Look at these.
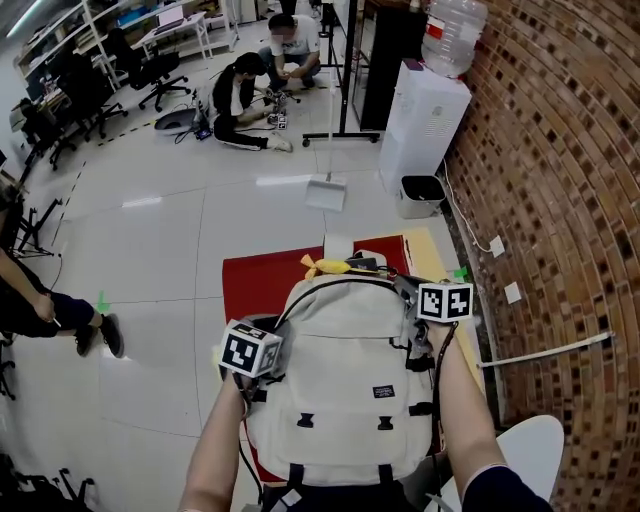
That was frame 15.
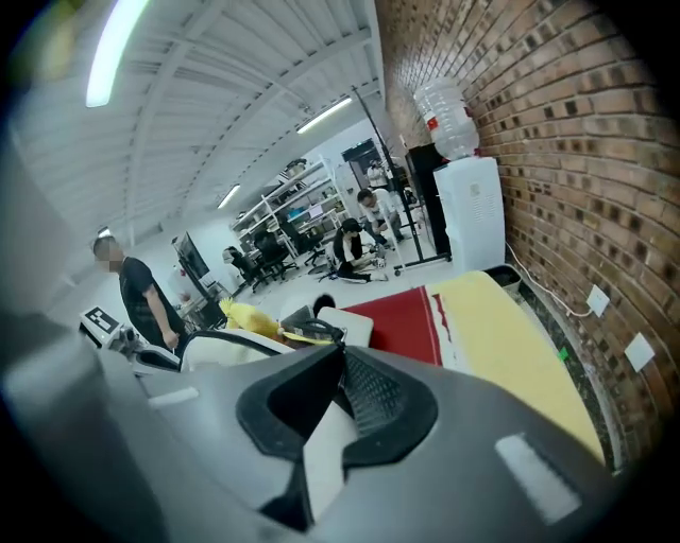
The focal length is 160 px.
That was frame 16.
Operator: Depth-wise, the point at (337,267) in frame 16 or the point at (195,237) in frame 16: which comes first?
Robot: The nearer one is the point at (337,267) in frame 16.
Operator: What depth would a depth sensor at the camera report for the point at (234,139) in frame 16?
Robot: About 211 centimetres from the camera.
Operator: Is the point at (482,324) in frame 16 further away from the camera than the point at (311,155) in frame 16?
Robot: No
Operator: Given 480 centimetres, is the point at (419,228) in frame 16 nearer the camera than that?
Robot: Yes
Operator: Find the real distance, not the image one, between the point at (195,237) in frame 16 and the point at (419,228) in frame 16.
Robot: Around 535 centimetres, point to point.
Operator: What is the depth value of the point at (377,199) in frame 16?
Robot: Around 185 centimetres.
